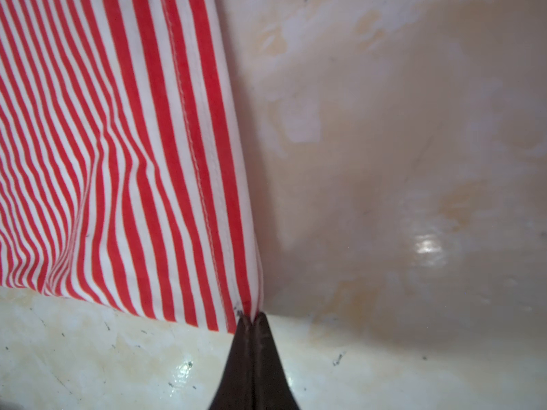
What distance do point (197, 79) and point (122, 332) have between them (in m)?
0.14

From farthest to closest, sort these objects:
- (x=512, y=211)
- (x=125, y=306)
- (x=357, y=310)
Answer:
(x=125, y=306) → (x=357, y=310) → (x=512, y=211)

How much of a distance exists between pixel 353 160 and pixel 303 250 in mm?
37

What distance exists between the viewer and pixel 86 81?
3.53 inches

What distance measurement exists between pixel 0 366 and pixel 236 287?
0.28 meters

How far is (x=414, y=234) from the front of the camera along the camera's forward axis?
82mm

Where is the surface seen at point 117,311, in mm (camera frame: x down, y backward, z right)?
(59, -132, -94)

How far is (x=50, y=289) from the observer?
129mm

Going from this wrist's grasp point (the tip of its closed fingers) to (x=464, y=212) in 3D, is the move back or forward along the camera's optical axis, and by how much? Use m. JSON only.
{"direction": "back", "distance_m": 0.019}

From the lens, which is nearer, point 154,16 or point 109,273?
point 154,16

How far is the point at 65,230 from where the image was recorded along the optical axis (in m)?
0.12

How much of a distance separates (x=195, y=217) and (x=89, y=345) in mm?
136

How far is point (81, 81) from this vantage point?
91mm

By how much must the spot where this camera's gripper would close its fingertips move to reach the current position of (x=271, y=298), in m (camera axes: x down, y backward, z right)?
(-0.008, -0.007, 0.008)

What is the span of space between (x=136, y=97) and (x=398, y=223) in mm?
106

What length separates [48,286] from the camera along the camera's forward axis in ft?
0.42

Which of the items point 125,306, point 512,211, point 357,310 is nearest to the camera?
point 512,211

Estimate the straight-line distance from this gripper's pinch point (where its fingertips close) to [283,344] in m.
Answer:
0.02

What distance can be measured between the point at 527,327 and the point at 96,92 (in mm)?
176

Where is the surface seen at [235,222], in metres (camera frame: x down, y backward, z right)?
(0.006, -0.092, -0.016)

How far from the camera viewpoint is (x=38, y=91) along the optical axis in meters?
0.10

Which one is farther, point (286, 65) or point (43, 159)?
point (43, 159)

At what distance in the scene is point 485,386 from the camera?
91mm

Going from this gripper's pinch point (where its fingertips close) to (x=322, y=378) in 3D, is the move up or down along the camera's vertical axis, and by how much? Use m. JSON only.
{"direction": "down", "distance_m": 0.026}

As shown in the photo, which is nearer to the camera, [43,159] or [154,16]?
[154,16]

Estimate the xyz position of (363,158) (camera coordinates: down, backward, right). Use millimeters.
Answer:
(-15, -79, 29)

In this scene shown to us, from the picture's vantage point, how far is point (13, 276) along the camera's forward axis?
0.14 m
